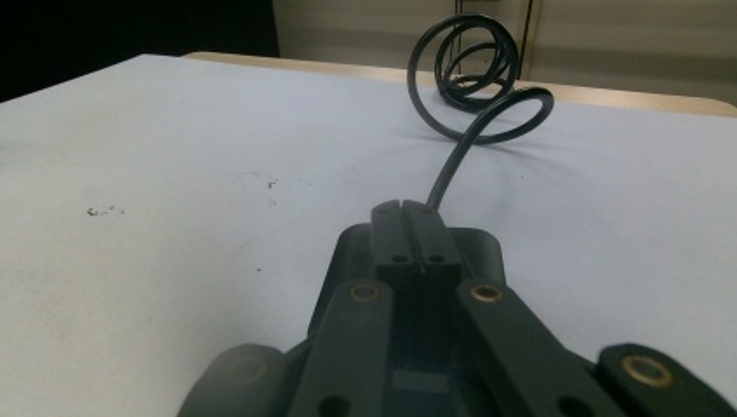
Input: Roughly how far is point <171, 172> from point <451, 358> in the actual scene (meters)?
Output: Around 0.295 meters, point to point.
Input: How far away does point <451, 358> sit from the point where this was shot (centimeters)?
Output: That's 7.8 centimeters.
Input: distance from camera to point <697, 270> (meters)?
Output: The depth is 0.186 meters.
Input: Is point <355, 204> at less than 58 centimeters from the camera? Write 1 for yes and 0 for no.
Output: 1
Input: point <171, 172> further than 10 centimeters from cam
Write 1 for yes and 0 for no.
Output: 1
